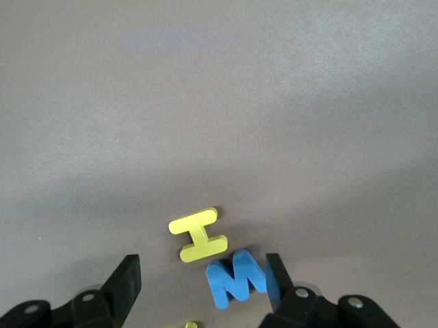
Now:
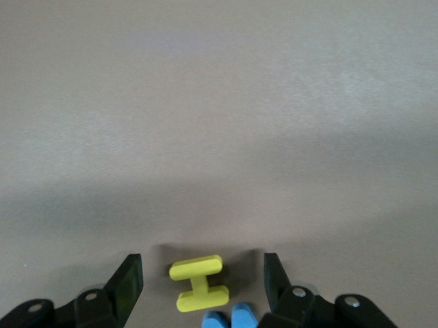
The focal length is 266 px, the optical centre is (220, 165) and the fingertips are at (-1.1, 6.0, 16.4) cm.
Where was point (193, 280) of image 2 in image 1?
[192, 232]
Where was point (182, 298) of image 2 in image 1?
[184, 249]
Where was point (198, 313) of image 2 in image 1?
[201, 263]
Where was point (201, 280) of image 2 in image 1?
[200, 231]
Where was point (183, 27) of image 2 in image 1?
out of view
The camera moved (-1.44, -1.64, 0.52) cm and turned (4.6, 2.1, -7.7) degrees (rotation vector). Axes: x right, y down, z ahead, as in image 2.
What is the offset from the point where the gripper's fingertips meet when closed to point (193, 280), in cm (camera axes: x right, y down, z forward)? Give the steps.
Match in image 1: (192, 232)
Lens distortion: small
With the camera's turn undone = (192, 232) rotated by (-4.6, -2.1, 7.7) degrees = (171, 250)
Parallax in y = 250 - 280 = -30 px
Pixels from centre = 250 - 165 = 85 px
Depth = (focal length · move down - pixels from centre · move ahead) / parallax = (266 · (-1.64) - 85 · 0.52) / (-30) = (-436.24 - 44.2) / (-30) = -480.44 / (-30) = 16.0 cm
Right of the camera = (x - centre x) · depth / focal length = (193 - 220) · 16.0 / 266 = -1.6 cm
Down from the camera = (y - centre y) · depth / focal length = (280 - 165) · 16.0 / 266 = 6.9 cm
Offset = (right, down, depth) - fingertips = (-1.6, 6.9, 16.0) - (-1.1, 6.0, 16.4) = (-0.5, 0.9, -0.4) cm
Between the fingers? yes
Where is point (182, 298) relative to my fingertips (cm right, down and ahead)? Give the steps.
Match in image 1: (184, 249)
Lens distortion: small
With the camera's turn undone = (184, 249) rotated by (-4.6, -2.1, 7.7) degrees = (160, 267)
Parallax in y = 267 - 298 = -31 px
Pixels from centre = 267 - 165 = 102 px
Depth = (focal length · move down - pixels from centre · move ahead) / parallax = (266 · (-1.64) - 102 · 0.52) / (-31) = (-436.24 - 53.04) / (-31) = -489.28 / (-31) = 15.8 cm
Right of the camera = (x - centre x) · depth / focal length = (182 - 220) · 15.8 / 266 = -2.3 cm
Down from the camera = (y - centre y) · depth / focal length = (298 - 165) · 15.8 / 266 = 7.9 cm
Offset = (right, down, depth) - fingertips = (-2.3, 7.9, 15.8) - (-1.1, 6.0, 16.4) = (-1.2, 1.9, -0.6) cm
Between the fingers? no
